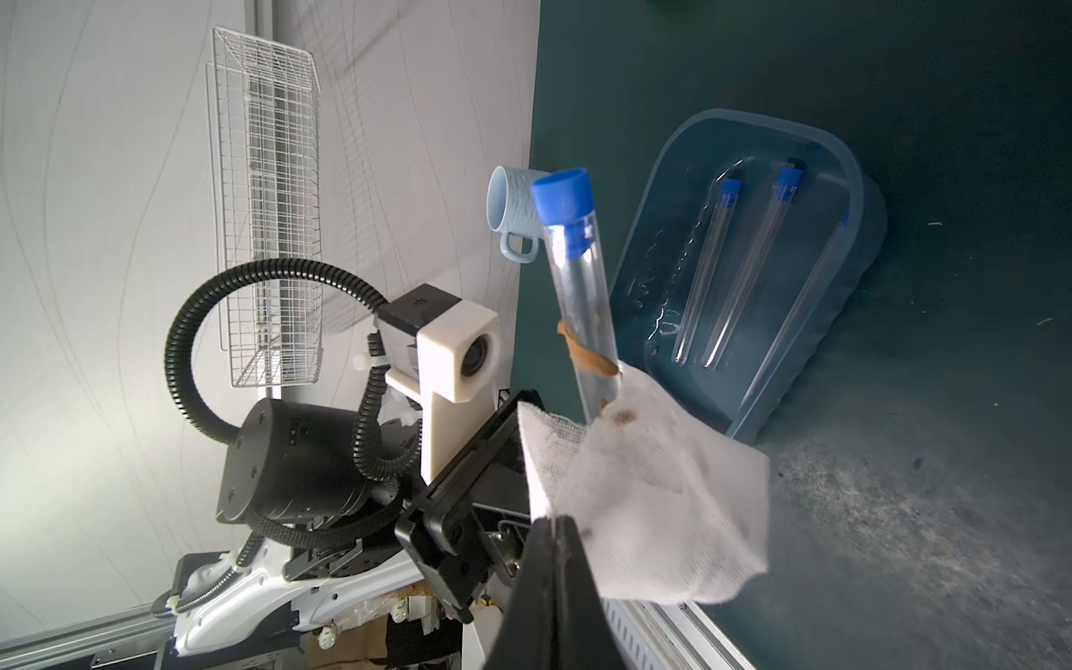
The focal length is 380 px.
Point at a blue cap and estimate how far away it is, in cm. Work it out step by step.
Pixel: (563, 201)
Edge pixels: (535, 206), (591, 190)
Size in pixels = sqrt((591 - 535)**2 + (206 - 190)**2) = 58 px
Physical size ~ 1.5 cm
Distance = focal length * physical size / size in pixels = 380 * 1.5 / 58 = 9.8 cm
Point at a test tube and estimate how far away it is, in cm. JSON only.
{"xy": [790, 175], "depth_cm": 26.9}
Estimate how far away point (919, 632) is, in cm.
21.4
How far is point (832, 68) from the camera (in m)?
0.26
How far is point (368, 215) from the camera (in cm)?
60.3
